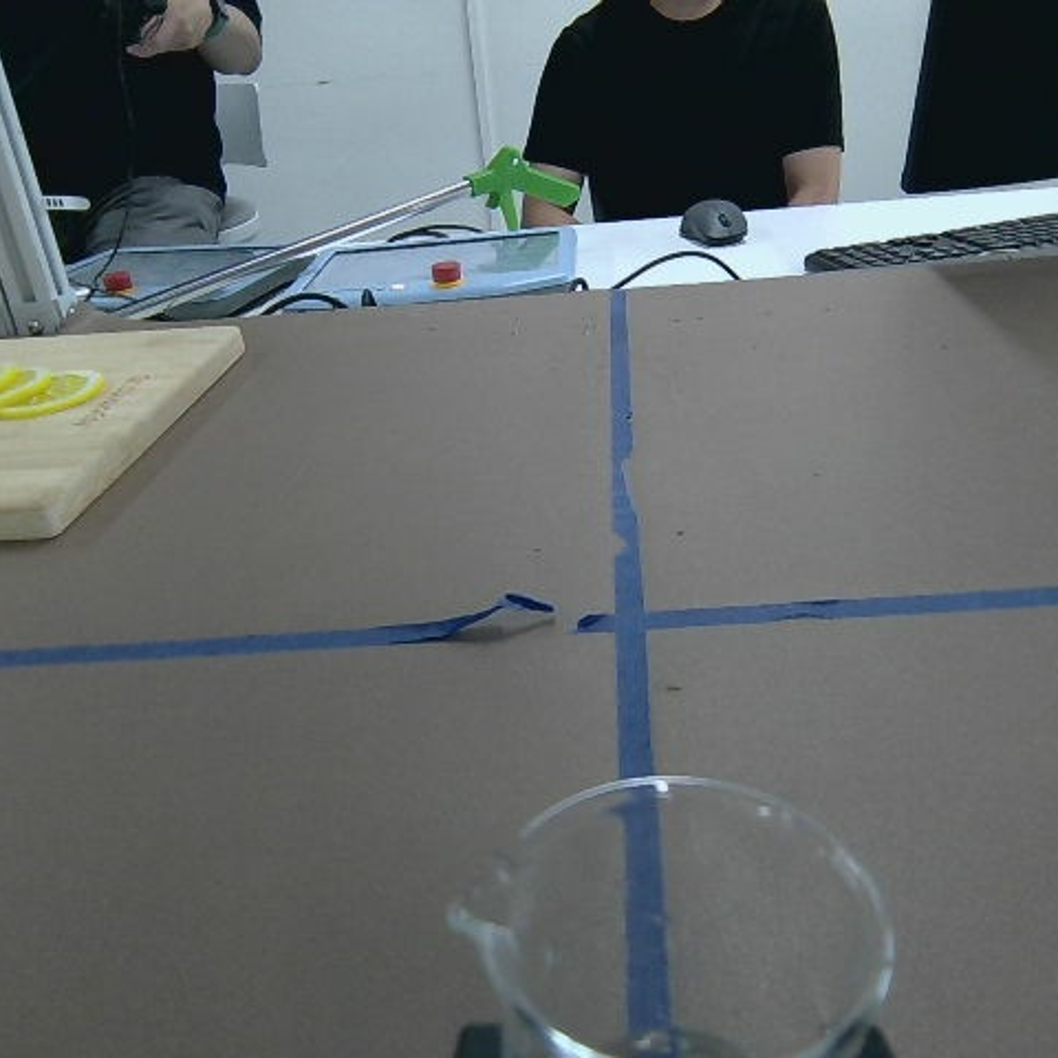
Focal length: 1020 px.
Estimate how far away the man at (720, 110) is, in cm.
159.3
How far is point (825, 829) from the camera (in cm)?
24.9
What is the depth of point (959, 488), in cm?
40.6
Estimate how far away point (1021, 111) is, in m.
0.71
